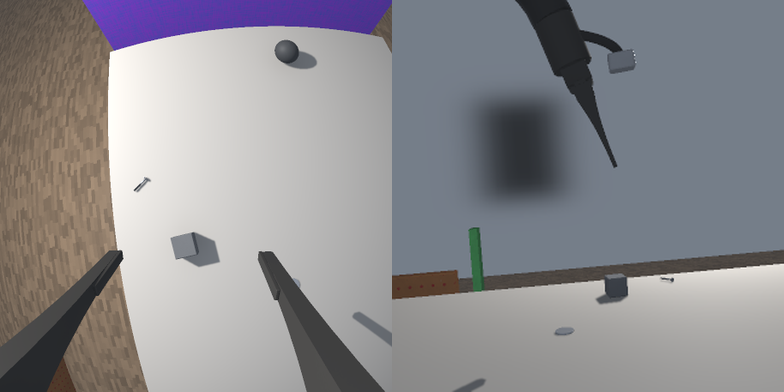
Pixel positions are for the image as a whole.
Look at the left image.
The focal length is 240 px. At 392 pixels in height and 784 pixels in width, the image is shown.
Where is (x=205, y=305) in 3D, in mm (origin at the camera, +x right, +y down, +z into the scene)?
(14, 160, 321)

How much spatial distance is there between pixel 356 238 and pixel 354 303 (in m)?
0.109

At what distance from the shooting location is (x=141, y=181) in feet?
1.133

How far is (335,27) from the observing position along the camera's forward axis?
0.392 meters

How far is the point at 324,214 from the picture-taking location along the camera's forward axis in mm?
319

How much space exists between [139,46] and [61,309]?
17.92 inches

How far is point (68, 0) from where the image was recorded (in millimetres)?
1497

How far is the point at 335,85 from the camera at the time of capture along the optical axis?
0.338 meters

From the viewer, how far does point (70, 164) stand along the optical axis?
126.2cm

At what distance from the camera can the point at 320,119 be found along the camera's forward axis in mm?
334

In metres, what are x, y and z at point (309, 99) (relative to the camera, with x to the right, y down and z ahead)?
(0.188, -0.161, 0.339)

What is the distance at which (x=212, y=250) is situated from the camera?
1.080ft

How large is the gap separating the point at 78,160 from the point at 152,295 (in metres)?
1.175

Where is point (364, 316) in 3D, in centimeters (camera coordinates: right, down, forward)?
(28.7, 20.4, 29.1)

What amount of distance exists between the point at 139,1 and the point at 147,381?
0.673 m

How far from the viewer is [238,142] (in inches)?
13.49
